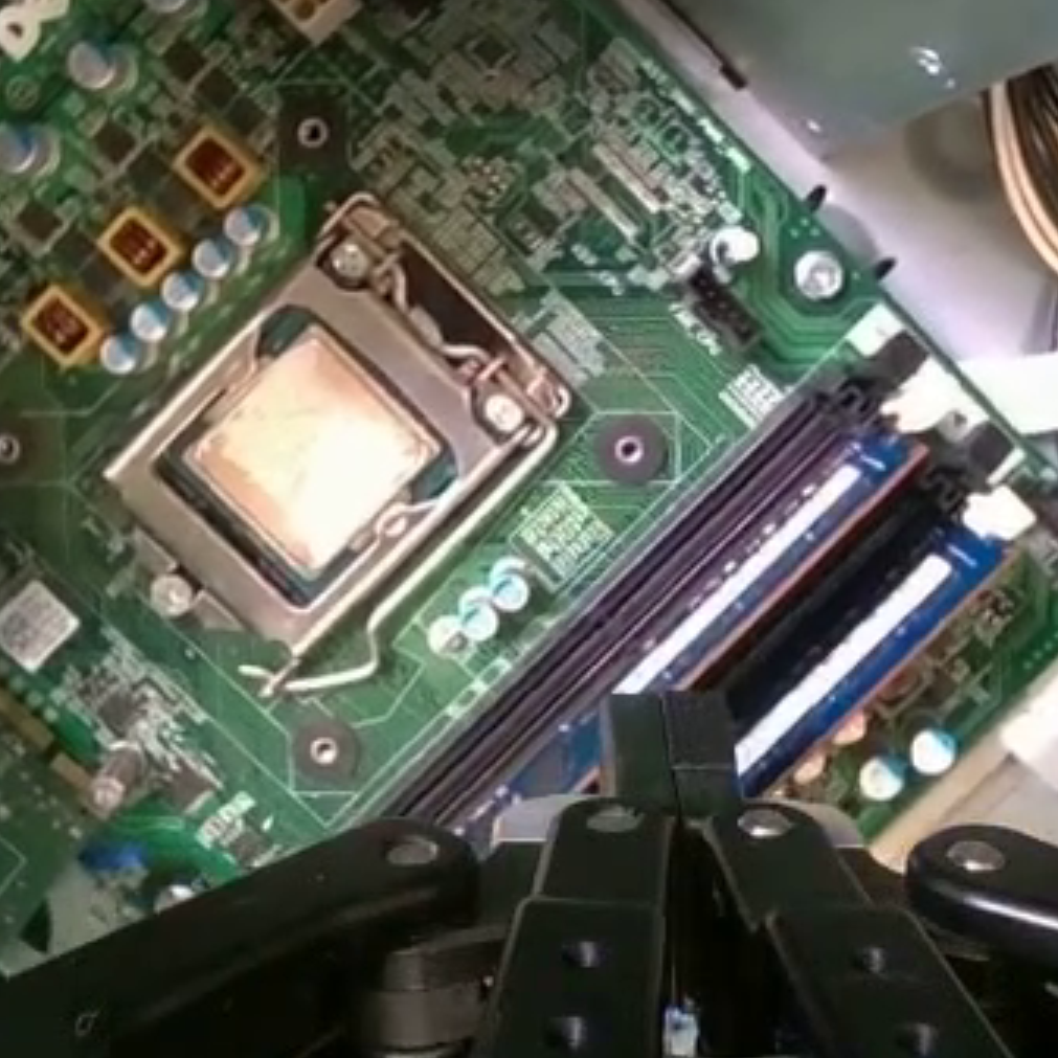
[request] How wide is the cpu socket, for grasping purposes? Give it in metres. Format: JSON
[reply] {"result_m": 0.07}
[request] what depth is the motherboard at pixel (224,365) at
Give it in metres. Format: JSON
[reply] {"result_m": 0.21}
[request] Say the depth of the cpu socket. Give it in metres. Format: JSON
[reply] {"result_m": 0.21}
